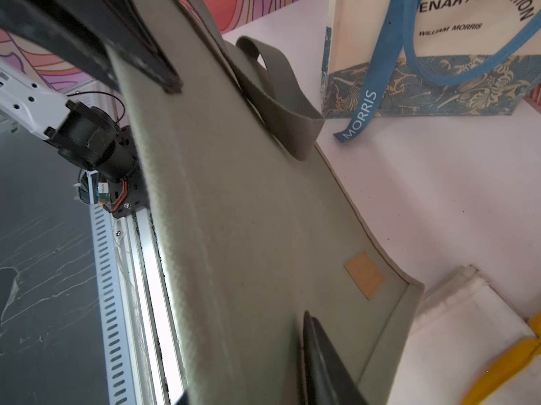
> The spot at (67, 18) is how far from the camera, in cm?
8.1 cm
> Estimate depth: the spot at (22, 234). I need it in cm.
46.6 cm
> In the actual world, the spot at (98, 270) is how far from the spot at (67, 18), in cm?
45.0 cm
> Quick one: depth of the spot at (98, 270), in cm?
41.7 cm
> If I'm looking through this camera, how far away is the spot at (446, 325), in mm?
312 mm
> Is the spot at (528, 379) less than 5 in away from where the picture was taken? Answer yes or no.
no
